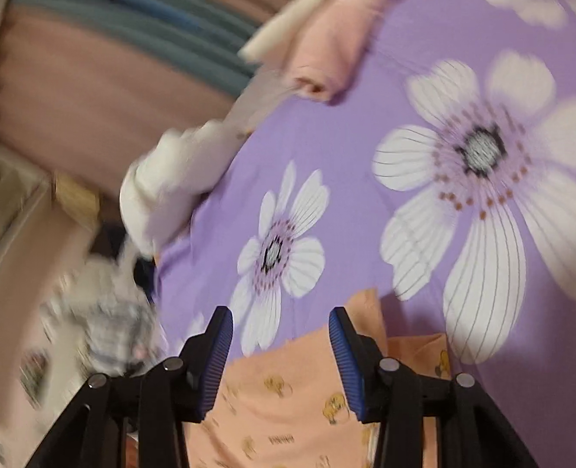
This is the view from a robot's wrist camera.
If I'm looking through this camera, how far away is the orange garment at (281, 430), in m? 0.193m from the camera.
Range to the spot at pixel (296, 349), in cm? The depth is 23.1cm.
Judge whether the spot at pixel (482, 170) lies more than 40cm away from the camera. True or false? False
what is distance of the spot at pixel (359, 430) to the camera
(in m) Looks like 0.142m.
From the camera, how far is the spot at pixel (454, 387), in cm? I'd estimate 6.3cm.
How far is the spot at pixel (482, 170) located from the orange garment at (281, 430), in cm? Roughly 27.6cm.
